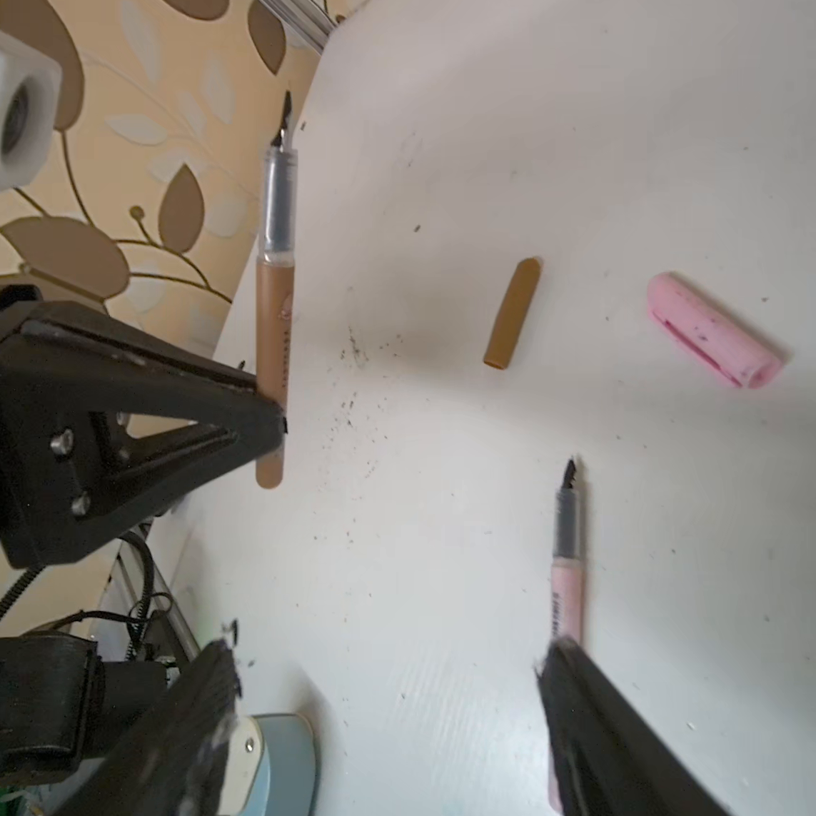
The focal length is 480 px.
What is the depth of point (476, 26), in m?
0.40
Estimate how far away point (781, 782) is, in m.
0.14
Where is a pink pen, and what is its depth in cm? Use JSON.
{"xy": [570, 573], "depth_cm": 19.6}
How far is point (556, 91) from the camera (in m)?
0.30
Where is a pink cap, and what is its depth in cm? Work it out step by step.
Pixel: (746, 365)
Edges: (647, 288), (768, 381)
Apparent size = √((768 - 647)² + (381 - 288)²) = 153 px
Physical size ≈ 5.7 cm
Depth = focal length · physical size / apparent size = 480 · 5.7 / 153 = 17.9 cm
